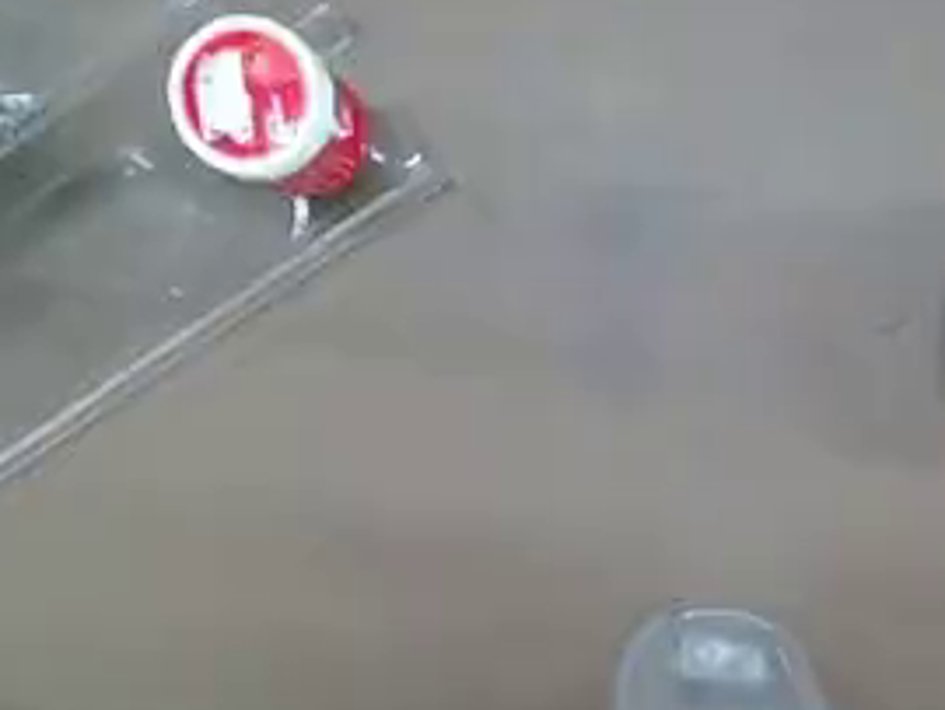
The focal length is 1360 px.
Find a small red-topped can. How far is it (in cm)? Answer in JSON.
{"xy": [260, 106], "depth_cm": 47.4}
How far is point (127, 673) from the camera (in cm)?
62.5
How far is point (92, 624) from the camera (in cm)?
62.2
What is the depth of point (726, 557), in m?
0.61
